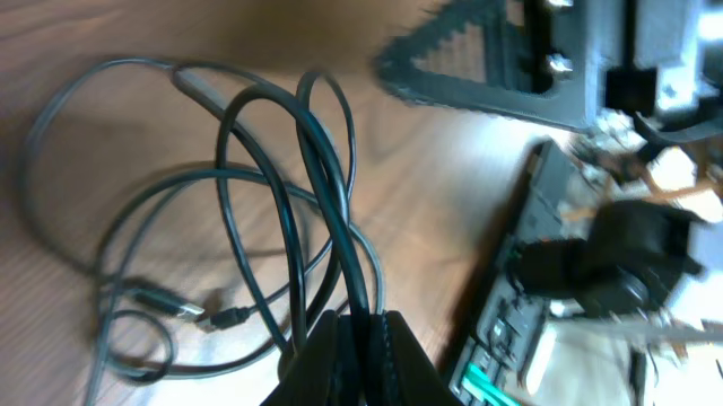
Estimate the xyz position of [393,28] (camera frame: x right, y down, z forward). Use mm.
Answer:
(32, -192, 401)

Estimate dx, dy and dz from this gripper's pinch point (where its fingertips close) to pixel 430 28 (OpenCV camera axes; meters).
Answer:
(0.025, -0.097, 0.037)

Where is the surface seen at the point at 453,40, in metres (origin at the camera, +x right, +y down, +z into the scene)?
(0.032, -0.059, 0.132)

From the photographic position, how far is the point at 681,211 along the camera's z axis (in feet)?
0.92

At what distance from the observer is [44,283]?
0.679 feet

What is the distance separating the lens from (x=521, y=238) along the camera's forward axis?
0.40m

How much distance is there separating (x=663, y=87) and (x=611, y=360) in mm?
2371

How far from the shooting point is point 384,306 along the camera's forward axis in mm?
327

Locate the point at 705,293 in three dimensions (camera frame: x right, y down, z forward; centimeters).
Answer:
(23.1, 6.1, 24.6)

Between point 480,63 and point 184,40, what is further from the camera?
point 184,40

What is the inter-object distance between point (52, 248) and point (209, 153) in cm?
11.0

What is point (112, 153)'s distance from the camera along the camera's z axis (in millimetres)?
237

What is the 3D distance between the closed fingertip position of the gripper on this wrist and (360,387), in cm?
1.7

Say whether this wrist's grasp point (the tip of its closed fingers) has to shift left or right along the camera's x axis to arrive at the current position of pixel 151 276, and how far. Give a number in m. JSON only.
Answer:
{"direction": "left", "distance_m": 0.137}

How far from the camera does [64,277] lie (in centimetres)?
21.3

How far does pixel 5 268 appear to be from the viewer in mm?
200

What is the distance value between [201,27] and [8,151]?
0.15 meters

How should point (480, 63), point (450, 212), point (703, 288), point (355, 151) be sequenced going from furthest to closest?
point (450, 212) → point (355, 151) → point (703, 288) → point (480, 63)

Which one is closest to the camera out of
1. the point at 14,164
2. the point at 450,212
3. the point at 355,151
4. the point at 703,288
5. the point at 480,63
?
the point at 480,63

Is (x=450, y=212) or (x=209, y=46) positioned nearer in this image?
(x=209, y=46)

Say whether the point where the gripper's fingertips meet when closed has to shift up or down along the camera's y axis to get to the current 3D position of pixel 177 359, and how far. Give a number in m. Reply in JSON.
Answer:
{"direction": "down", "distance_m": 0.067}

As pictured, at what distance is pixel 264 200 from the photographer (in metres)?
0.29

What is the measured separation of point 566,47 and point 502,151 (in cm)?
35.7

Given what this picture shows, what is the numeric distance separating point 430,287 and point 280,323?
0.15 m

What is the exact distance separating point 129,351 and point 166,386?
0.105 ft

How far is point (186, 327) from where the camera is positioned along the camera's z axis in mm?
241

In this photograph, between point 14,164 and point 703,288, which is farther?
point 703,288
